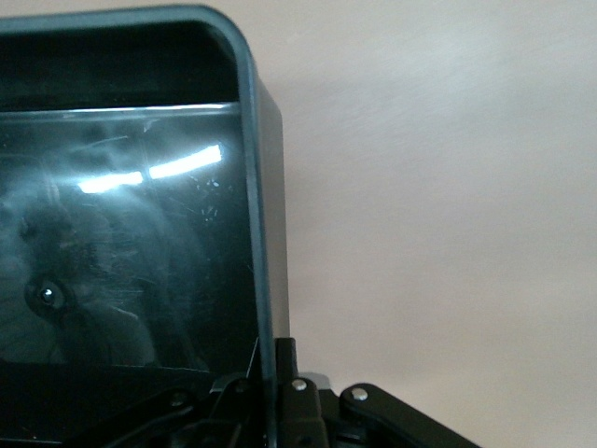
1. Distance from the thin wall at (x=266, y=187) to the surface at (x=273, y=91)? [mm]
184mm
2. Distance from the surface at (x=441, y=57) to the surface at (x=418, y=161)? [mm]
75mm
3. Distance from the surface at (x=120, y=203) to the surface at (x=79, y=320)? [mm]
83mm
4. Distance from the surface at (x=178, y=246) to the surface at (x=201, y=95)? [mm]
89mm
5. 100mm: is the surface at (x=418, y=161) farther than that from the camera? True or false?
true
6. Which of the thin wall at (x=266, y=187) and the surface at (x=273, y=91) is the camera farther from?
the surface at (x=273, y=91)
